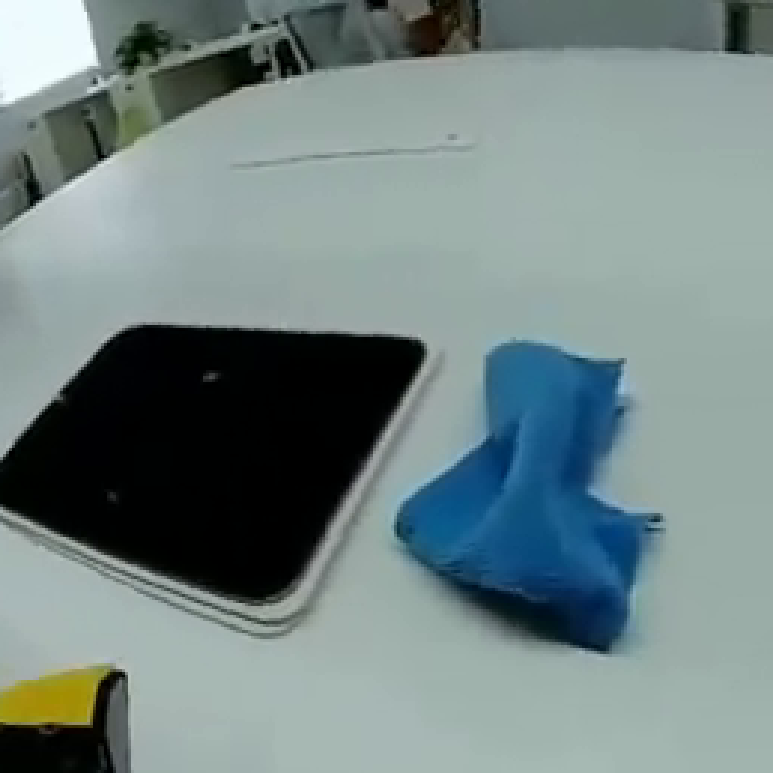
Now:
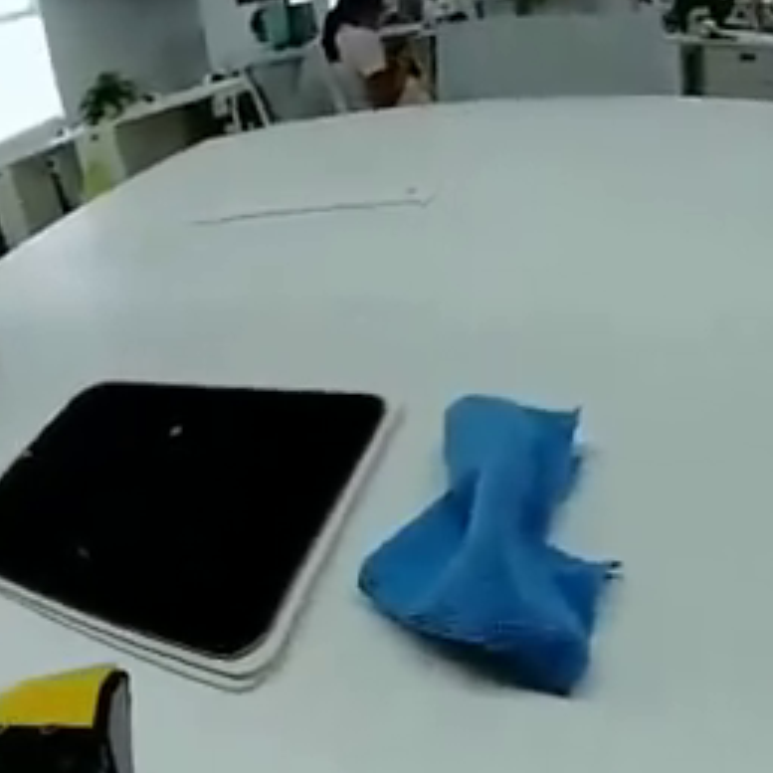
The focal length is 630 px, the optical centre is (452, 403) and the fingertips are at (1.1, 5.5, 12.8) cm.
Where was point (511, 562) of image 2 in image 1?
[551, 512]
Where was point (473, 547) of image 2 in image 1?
[511, 496]
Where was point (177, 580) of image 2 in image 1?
[209, 525]
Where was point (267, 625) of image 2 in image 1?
[300, 570]
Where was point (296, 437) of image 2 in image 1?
[334, 382]
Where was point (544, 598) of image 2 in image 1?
[583, 549]
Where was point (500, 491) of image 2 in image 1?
[541, 439]
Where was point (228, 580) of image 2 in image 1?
[260, 526]
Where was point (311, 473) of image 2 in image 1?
[349, 419]
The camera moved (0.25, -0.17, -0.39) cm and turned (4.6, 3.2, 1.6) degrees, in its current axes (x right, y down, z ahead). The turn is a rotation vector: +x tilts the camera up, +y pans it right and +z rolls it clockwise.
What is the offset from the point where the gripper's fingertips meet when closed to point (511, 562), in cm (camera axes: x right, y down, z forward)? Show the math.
Same point in image 1: (551, 512)
Lens distortion: small
Corrected for the turn = (551, 512) rotated by (-4.6, -3.2, -1.6) degrees = (520, 562)
Parallax in x = 520 − 511 = 9 px, too small to triangulate
Depth by eye ≈ 19.8 cm
Right of the camera = (x − centre x) × depth / focal length = (511 − 452) × 19.8 / 630 = 1.9 cm
Down from the camera = (y − centre y) × depth / focal length = (562 − 403) × 19.8 / 630 = 5.0 cm
Offset = (right, down, depth) − fingertips = (1.9, 5.0, 19.8) − (1.1, 5.5, 12.8) = (0.8, -0.5, 7.0) cm
Between the fingers? no
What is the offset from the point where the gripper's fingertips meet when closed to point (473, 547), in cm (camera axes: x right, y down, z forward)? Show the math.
Same point in image 1: (511, 496)
Lens distortion: small
Corrected for the turn = (511, 496) rotated by (-4.6, -3.2, -1.6) degrees = (480, 547)
Parallax in x = 480 − 473 = 7 px, too small to triangulate
Depth by eye ≈ 20.3 cm
Right of the camera = (x − centre x) × depth / focal length = (473 − 452) × 20.3 / 630 = 0.7 cm
Down from the camera = (y − centre y) × depth / focal length = (547 − 403) × 20.3 / 630 = 4.6 cm
Offset = (right, down, depth) − fingertips = (0.7, 4.6, 20.3) − (1.1, 5.5, 12.8) = (-0.4, -0.9, 7.5) cm
Between the fingers? no
